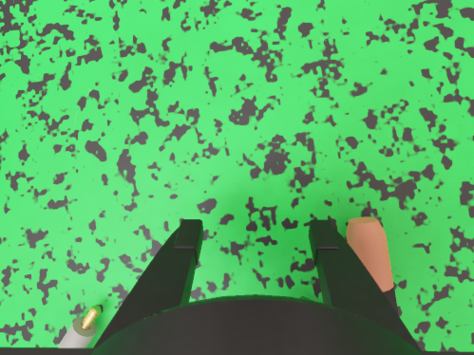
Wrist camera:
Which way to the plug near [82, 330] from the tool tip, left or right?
left
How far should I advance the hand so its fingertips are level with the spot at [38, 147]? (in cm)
around 5.0 cm
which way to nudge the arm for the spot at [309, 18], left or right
right
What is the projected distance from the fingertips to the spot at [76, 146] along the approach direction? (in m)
around 0.048 m
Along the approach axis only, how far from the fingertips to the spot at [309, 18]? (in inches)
around 2.9 in
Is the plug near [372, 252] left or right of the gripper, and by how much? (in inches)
2.0 in right
